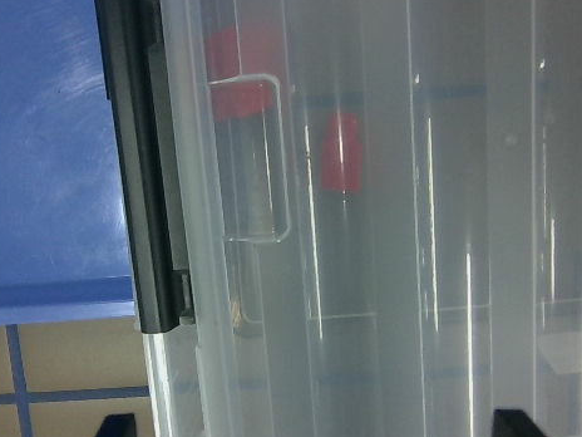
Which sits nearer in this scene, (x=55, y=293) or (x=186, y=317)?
(x=186, y=317)

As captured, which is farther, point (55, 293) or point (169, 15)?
point (55, 293)

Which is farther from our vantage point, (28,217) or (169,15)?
(28,217)

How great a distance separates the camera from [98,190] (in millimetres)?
460

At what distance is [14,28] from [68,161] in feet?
0.35

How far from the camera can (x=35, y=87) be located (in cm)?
44.3

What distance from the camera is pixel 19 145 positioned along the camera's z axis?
45.1 centimetres

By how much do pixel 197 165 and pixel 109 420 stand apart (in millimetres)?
172

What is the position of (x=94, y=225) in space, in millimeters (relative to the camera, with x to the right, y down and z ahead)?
(-159, 6, 465)

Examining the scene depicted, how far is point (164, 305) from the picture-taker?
0.30m

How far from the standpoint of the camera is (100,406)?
0.50 metres

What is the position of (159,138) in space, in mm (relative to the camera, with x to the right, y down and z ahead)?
(-65, -39, 286)

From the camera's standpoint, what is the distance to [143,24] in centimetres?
27.5

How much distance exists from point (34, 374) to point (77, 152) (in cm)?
19.6

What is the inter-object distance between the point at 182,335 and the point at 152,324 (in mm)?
21

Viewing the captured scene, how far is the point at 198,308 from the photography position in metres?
0.30

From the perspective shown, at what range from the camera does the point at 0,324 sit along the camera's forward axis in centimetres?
45.4

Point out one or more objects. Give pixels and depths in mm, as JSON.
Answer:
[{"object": "latch", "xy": [143, 151], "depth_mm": 283}]
